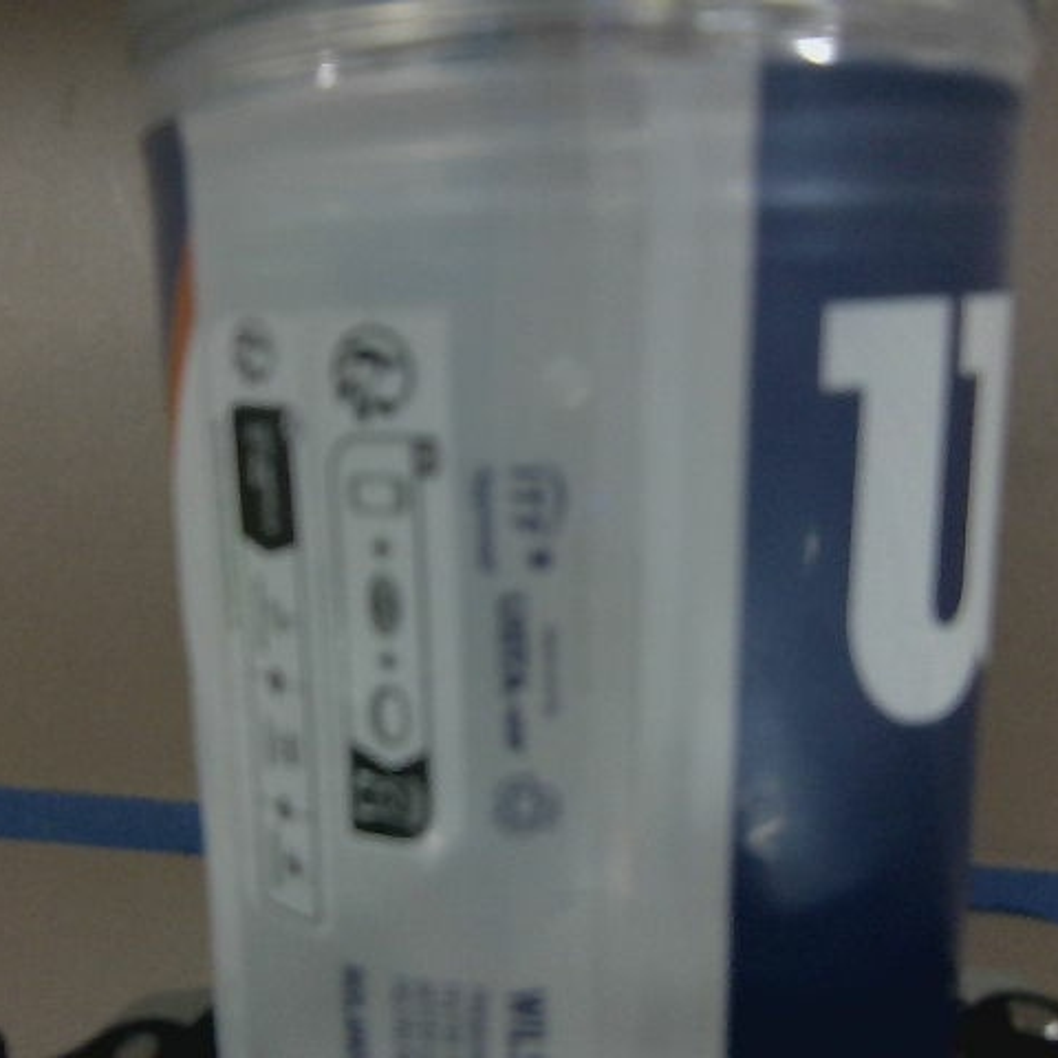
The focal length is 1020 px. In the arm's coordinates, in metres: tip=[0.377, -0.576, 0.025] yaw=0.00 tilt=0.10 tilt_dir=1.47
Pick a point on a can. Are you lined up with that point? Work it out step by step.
Can: at (591, 318)
Where the gripper would land: (551, 850)
Gap right in the image ≈ -0.002 m
Gap up in the image ≈ 0.074 m
Image right, in the arm's axes = (cos(yaw), sin(yaw)) = (cos(0.00), sin(0.00)) = (1.000, 0.000)
Image up, in the arm's axes = (-sin(yaw), cos(yaw)) = (0.000, 1.000)
Move = gap right * image right + gap up * image up = -0.002 * (1.000, 0.000) + 0.074 * (0.000, 1.000) = (-0.002, 0.074) m
Goal = tip + move = (0.377, -0.576) + (-0.002, 0.074) = (0.375, -0.502) m
Length of the move = sqrt((-0.002)^2 + 0.074^2) = 0.074 m
Lined up (within 0.02 m)? 0.074 >= 0.02, so no
